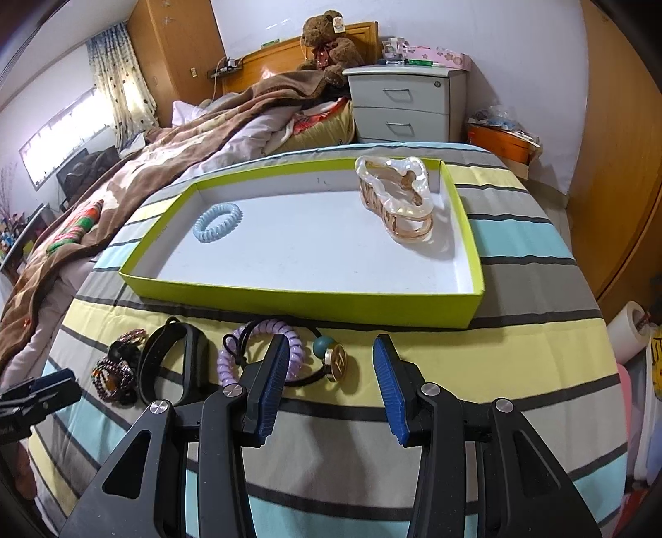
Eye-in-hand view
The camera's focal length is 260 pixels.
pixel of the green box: 298,300
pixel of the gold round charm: 340,361
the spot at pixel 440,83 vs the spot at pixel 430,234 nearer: the spot at pixel 430,234
